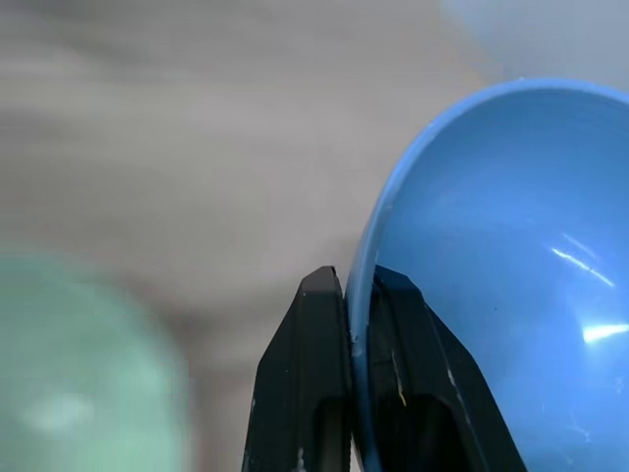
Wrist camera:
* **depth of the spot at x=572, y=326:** 13.4 centimetres
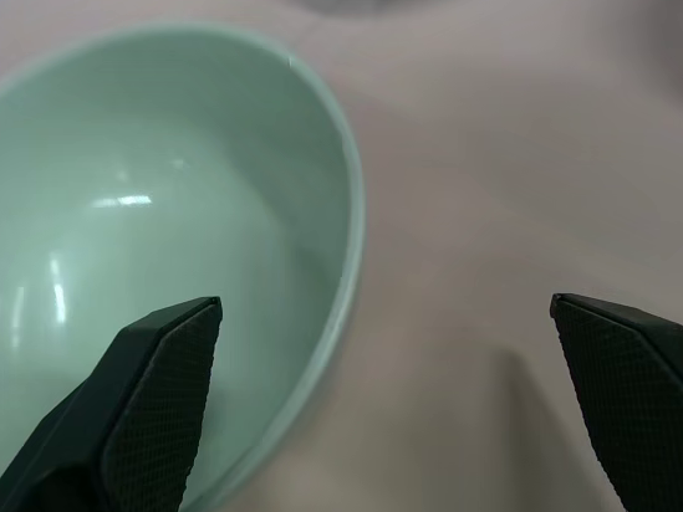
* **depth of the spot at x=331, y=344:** 11.3 centimetres
